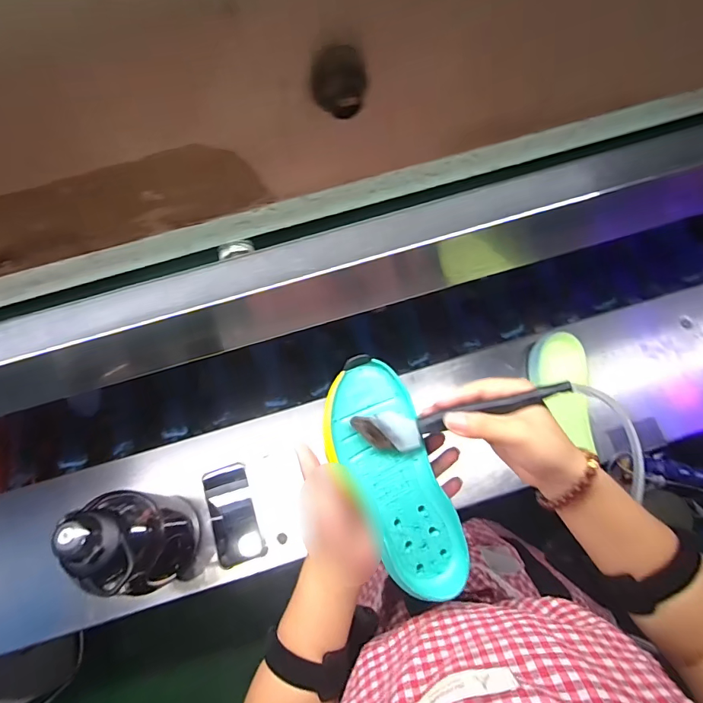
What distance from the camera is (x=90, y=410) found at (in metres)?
0.857

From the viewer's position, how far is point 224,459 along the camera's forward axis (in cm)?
74.7

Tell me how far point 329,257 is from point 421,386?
0.450 meters

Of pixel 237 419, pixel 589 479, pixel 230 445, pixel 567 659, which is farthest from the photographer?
pixel 237 419

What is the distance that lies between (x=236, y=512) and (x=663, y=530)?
22.90 inches

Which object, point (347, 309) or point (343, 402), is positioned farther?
point (347, 309)

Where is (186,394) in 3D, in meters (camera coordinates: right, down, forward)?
(-0.319, 0.083, 0.852)

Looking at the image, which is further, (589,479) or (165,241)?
(165,241)

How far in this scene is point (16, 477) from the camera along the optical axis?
2.781 feet

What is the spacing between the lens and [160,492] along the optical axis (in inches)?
28.12

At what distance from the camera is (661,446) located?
71.7 cm

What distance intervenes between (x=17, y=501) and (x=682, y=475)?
105.2 cm

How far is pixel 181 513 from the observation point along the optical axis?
2.335 ft

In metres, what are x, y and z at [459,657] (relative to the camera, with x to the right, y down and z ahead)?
(0.073, 0.207, 0.297)

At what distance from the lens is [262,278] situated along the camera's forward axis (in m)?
0.384

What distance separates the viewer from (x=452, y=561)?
36.4 cm

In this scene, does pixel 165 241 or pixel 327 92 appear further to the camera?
pixel 165 241

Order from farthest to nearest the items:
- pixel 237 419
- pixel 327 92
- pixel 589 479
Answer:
pixel 237 419, pixel 589 479, pixel 327 92

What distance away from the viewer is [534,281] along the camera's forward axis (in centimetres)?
89.8

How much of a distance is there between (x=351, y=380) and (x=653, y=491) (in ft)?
2.157

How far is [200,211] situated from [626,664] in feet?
1.165

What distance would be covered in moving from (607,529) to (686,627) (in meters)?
0.092

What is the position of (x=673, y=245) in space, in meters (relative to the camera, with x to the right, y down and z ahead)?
(0.676, -0.223, 0.923)
